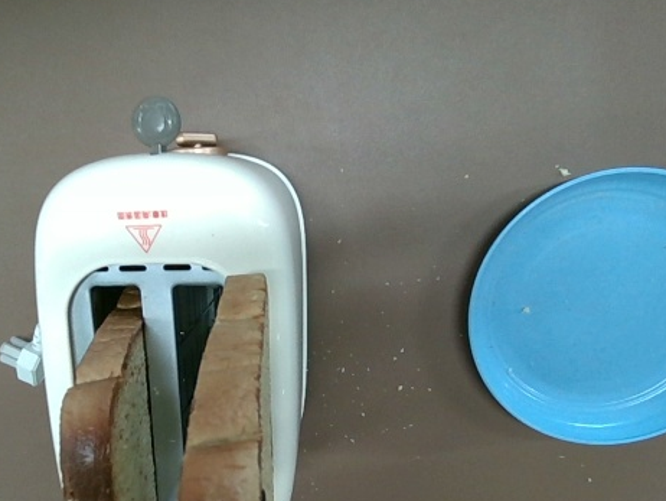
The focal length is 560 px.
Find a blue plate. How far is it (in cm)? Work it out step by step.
Position in the image: (596, 301)
Edges: (593, 173), (593, 442)
Size in pixels = 442 − 173 = 269 px
Real size ≈ 19.4 cm
Distance from the camera = focal length × real size / size in pixels = 560 × 19.4 / 269 = 40.4 cm
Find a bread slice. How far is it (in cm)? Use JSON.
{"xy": [105, 430], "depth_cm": 21.4}
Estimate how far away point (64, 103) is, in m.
0.406
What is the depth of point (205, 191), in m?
0.255
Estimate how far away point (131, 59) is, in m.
0.395
